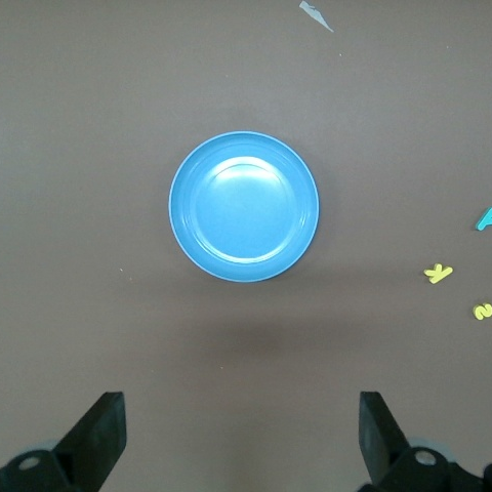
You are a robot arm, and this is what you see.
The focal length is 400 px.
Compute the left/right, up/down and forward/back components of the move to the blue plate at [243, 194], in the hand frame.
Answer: Left: 2.4 centimetres, up: 10.5 centimetres, forward: 38.2 centimetres.
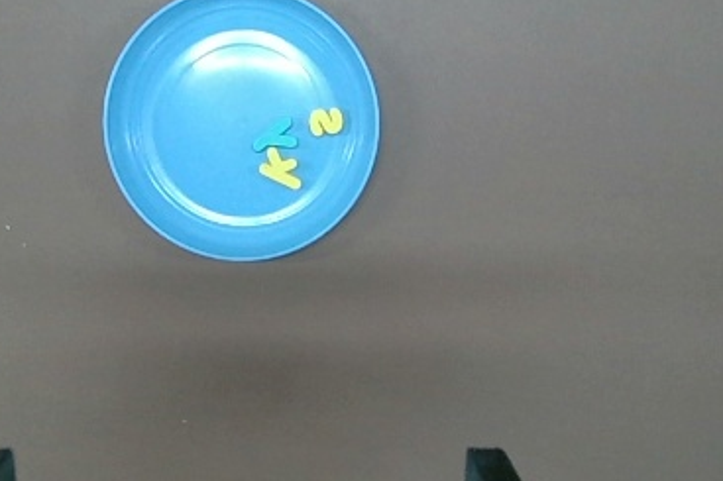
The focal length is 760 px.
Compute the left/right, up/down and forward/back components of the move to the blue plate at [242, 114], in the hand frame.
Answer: Left: 2.6 centimetres, up: 7.3 centimetres, forward: 40.4 centimetres.
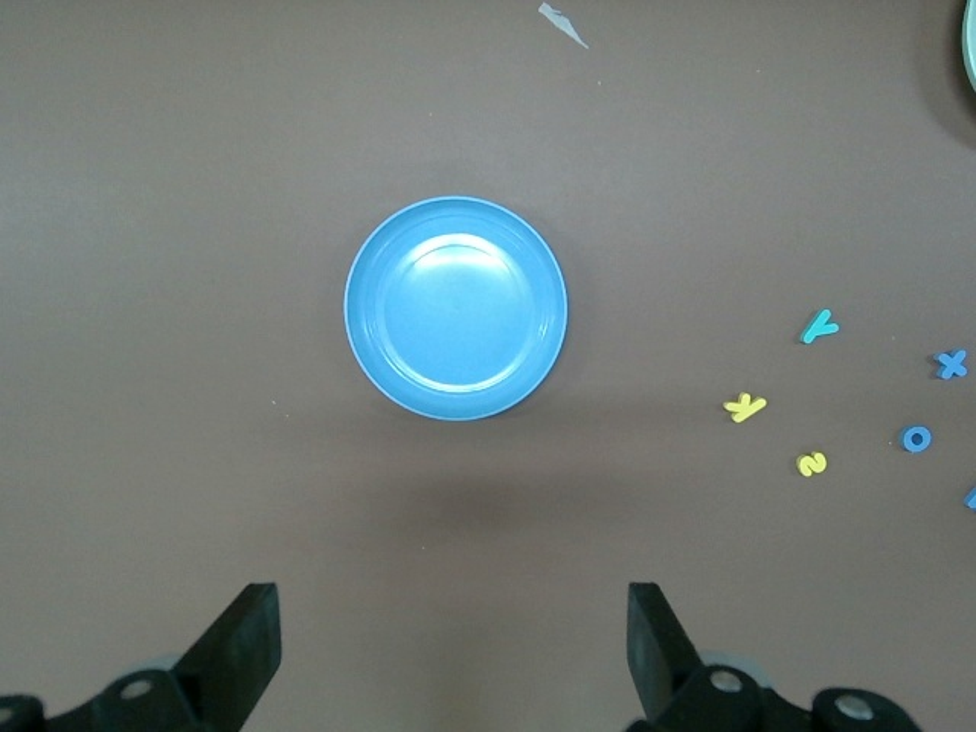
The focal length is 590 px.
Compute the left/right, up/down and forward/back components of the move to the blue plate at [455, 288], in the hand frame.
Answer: Left: 2.4 centimetres, up: 10.5 centimetres, forward: 38.2 centimetres.
